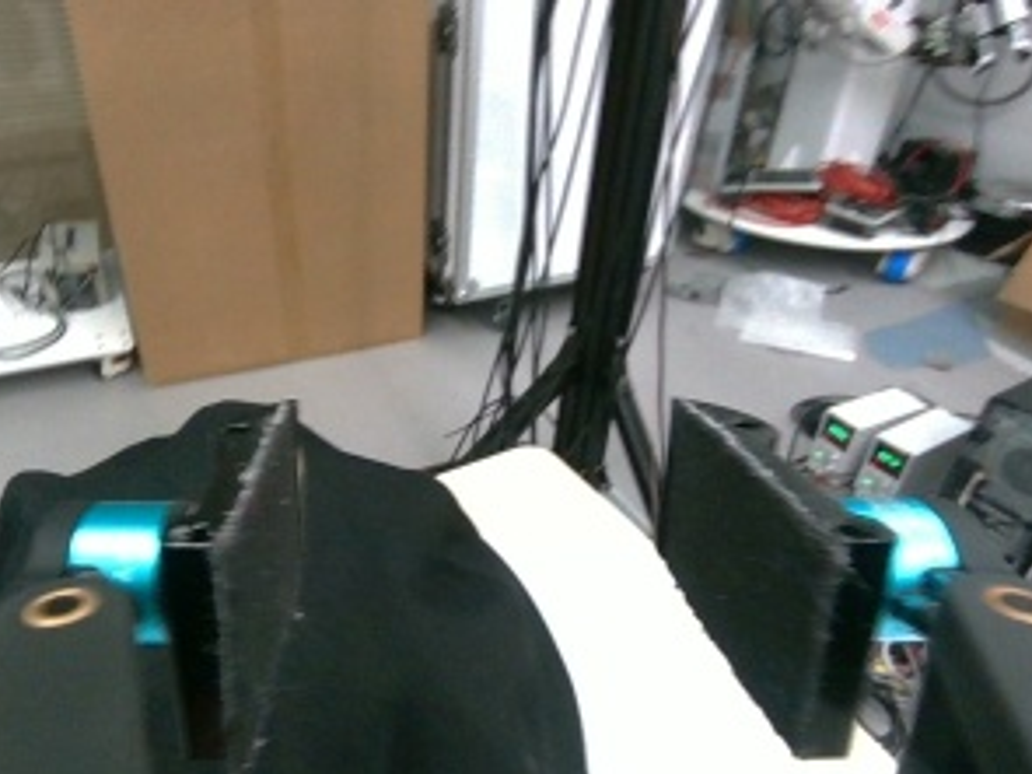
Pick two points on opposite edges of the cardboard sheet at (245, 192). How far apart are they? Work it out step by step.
Real size ≈ 74.1 cm
Edge pixels: (103, 192), (425, 192)
Apparent size = 425 − 103 = 322 px
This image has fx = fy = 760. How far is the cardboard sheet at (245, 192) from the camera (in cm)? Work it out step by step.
Distance = focal length × real size ÷ apparent size = 760 × 74.1 ÷ 322 = 174.9 cm
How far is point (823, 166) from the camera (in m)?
2.561
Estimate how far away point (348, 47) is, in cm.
163.9
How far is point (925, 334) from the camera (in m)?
2.164
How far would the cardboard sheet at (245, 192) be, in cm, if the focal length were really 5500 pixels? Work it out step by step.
Distance = focal length × real size ÷ apparent size = 5500 × 74.1 ÷ 322 = 1265.7 cm
